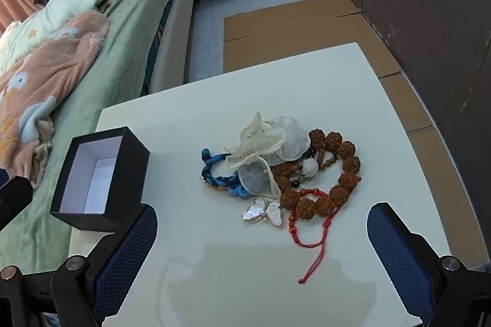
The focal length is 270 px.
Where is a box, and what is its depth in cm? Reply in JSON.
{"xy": [103, 170], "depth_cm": 33.1}
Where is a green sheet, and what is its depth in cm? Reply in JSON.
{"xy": [118, 73], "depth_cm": 52.2}
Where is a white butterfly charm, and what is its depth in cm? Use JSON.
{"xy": [257, 212], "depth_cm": 25.5}
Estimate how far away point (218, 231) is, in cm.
25.7
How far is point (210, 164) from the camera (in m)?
0.300
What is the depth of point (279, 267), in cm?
22.2
